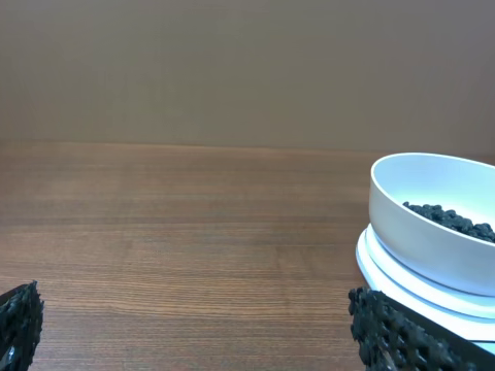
### How far left or right, up or down, and forward or back must the fingertips move to reach the scale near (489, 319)?
A. 0.231 m right, 0.144 m up, 0.124 m forward
B. 0.231 m left, 0.144 m down, 0.124 m forward
C. 0.231 m right, 0.144 m down, 0.124 m forward
D. 0.231 m left, 0.144 m up, 0.124 m forward
C

### Tell me the sideways distance I'd have to cover to line up with the white bowl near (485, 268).
A. 0.204 m right
B. 0.204 m left
A

### With 0.06 m more along my pointing direction, would I still be short of the white bowl?
A. No
B. Yes
B

